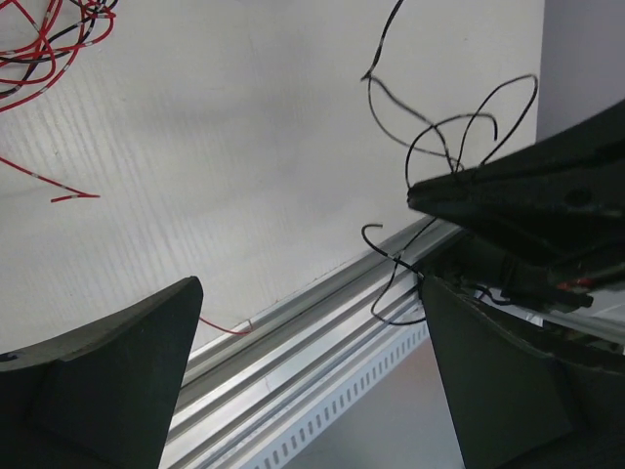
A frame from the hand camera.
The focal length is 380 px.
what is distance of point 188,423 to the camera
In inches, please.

approx. 11.7 inches

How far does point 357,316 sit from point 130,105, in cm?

approx. 28.5 centimetres

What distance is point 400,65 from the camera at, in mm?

approx. 357 millimetres

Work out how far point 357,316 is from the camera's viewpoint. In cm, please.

approx. 39.8 centimetres

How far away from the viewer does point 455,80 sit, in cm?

approx. 41.9 centimetres

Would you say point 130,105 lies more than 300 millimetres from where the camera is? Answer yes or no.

no

